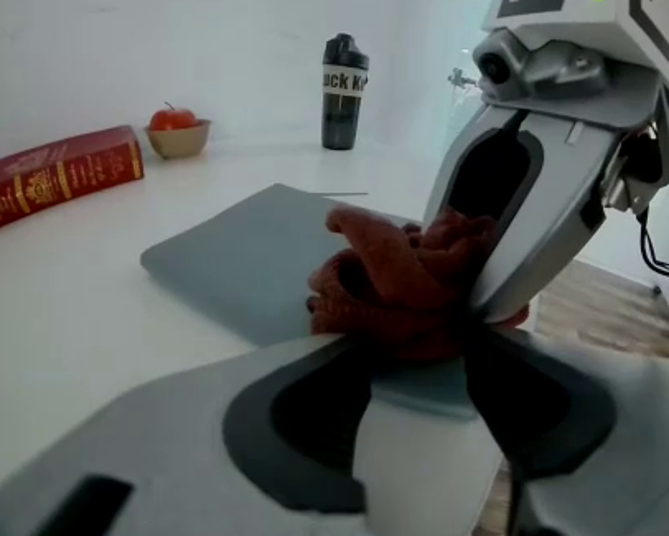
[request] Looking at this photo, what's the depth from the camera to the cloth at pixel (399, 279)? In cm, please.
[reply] Roughly 9.2 cm.
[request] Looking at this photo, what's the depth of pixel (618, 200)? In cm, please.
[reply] Roughly 8.2 cm.
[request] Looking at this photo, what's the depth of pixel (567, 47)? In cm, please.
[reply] Roughly 5.2 cm.
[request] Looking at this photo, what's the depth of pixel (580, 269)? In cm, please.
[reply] Roughly 145.0 cm.
